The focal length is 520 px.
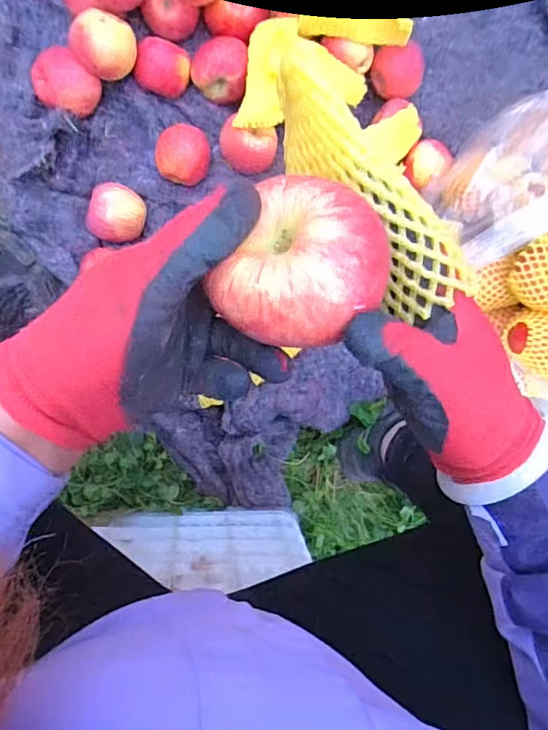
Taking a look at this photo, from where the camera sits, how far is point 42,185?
737 millimetres

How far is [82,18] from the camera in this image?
2.144 feet

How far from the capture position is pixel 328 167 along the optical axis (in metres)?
0.26

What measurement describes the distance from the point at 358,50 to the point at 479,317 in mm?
635

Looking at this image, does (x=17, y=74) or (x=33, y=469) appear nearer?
(x=33, y=469)

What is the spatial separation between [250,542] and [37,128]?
0.63m

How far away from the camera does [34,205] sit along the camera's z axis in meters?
0.73

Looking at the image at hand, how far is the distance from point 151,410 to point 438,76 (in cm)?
78.5

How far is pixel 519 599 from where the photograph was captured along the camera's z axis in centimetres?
28.8

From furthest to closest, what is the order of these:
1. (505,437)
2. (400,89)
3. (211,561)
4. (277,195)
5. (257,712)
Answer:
(400,89) > (211,561) > (505,437) > (277,195) > (257,712)

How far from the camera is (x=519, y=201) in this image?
2.110ft

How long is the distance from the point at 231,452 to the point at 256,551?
0.15m

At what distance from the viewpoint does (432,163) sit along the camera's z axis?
77.5 centimetres

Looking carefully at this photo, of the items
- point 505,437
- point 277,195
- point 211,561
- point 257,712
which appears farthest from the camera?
point 211,561

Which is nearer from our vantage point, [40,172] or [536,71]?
[40,172]

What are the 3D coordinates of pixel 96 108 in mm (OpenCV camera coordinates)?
(-257, -371, 746)

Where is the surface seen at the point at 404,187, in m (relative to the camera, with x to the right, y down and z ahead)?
(0.064, -0.088, 0.254)

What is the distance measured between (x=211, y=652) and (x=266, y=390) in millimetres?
535

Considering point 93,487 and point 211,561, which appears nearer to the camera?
point 211,561

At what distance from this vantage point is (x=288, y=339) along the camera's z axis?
244mm

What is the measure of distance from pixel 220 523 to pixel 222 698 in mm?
632

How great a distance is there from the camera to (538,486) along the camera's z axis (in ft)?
0.91

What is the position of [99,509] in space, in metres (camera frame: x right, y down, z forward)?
(-0.260, 0.216, 0.770)
